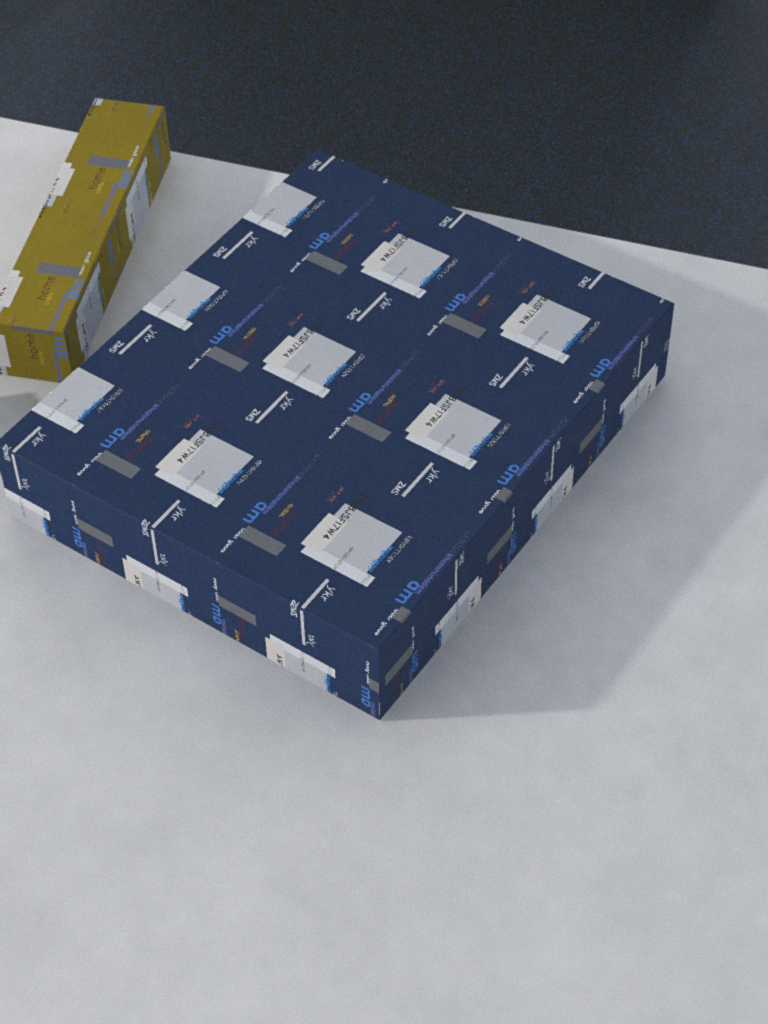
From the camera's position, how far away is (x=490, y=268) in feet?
3.40

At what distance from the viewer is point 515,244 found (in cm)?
104.9

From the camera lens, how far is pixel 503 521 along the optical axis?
941 millimetres

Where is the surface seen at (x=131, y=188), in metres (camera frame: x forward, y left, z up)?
(1.112, 0.141, 0.181)

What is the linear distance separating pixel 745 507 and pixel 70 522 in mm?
335

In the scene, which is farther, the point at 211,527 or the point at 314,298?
the point at 314,298

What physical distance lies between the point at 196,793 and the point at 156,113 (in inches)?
17.39

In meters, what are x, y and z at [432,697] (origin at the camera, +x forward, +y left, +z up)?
(0.924, -0.023, -0.086)

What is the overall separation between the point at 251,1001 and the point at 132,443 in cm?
27.9

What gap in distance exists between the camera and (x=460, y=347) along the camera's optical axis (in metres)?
1.00

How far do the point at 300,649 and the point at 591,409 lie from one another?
0.19m

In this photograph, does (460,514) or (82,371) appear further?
(82,371)

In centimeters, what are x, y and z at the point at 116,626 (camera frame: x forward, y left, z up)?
(95.4, 12.8, -5.5)

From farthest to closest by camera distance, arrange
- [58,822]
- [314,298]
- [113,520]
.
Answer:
1. [314,298]
2. [113,520]
3. [58,822]

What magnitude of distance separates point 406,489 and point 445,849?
172 millimetres

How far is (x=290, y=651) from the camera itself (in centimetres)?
92.2

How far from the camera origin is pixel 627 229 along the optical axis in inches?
93.75

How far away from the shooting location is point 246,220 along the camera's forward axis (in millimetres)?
1065

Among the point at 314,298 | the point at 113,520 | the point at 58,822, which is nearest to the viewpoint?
the point at 58,822

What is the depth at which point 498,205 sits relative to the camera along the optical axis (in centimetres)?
241.3

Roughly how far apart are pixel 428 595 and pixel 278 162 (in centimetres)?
164.9

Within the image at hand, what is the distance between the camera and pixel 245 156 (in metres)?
2.48

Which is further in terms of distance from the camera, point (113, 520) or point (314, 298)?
point (314, 298)
